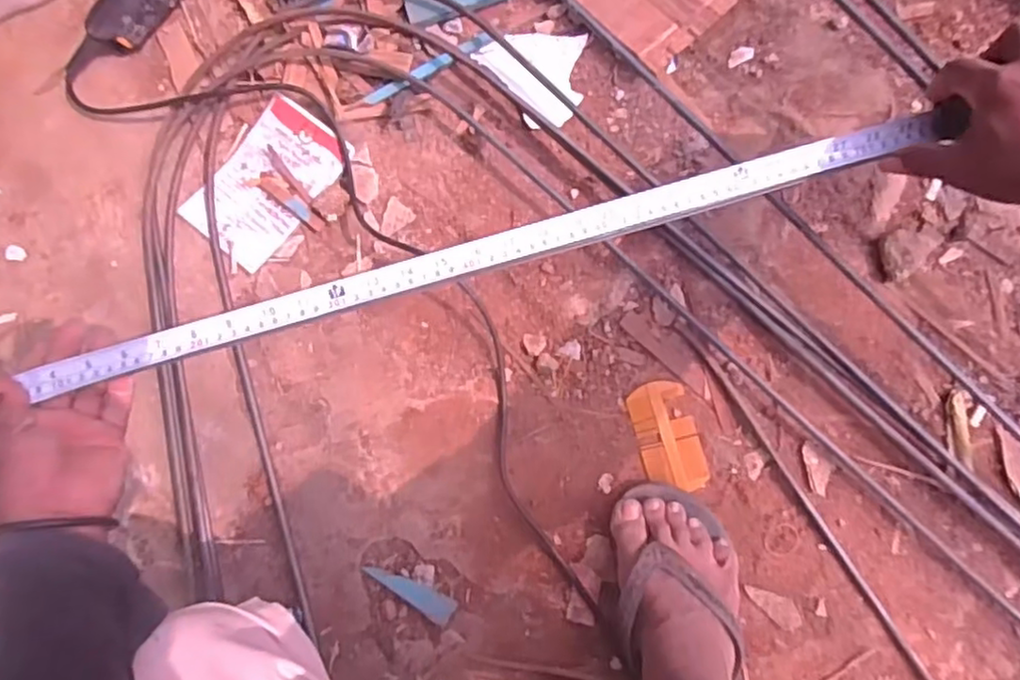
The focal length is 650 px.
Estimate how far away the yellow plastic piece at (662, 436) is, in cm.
61.7
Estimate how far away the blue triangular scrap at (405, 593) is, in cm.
63.7
